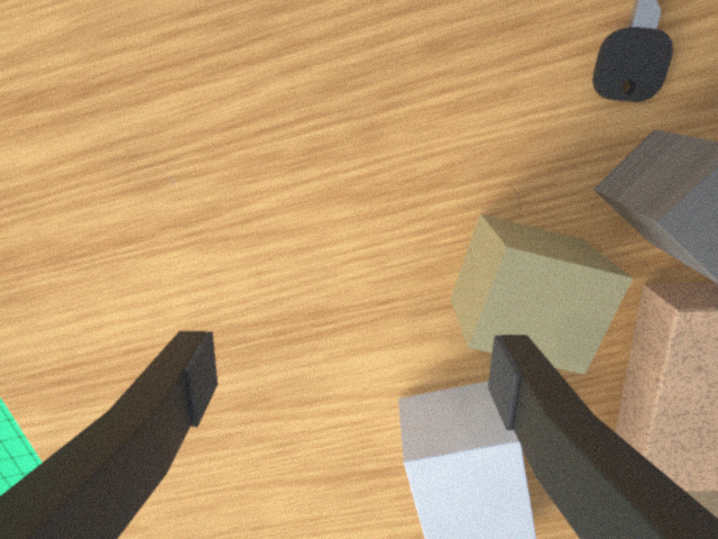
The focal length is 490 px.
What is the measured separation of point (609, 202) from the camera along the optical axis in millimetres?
151

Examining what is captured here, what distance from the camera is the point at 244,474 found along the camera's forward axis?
200 millimetres

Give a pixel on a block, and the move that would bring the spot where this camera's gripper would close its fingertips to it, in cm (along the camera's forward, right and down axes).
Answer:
(465, 466), offset (4.7, 3.5, 4.3)

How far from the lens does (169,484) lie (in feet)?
0.666

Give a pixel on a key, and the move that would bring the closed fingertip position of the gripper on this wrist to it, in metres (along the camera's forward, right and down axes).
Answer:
[634,56], offset (0.028, 0.078, -0.080)

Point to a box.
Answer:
(674, 383)

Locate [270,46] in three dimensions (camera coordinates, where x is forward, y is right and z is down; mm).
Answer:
(140, -25, -64)

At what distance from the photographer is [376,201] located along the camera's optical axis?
0.514ft

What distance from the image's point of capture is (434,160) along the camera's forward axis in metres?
0.151

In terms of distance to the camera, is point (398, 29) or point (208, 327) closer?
point (398, 29)

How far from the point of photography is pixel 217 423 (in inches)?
7.52

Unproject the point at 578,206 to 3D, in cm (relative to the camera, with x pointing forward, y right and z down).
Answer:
(15.6, 7.0, -2.0)

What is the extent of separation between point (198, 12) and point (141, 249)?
0.077 meters

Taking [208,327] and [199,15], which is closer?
[199,15]

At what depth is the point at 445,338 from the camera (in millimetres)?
175

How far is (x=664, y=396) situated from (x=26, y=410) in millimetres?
233

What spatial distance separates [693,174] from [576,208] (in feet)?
0.128

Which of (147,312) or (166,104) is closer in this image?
(166,104)

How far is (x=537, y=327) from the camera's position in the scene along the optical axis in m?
0.135

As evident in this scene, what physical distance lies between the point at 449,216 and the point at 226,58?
83mm
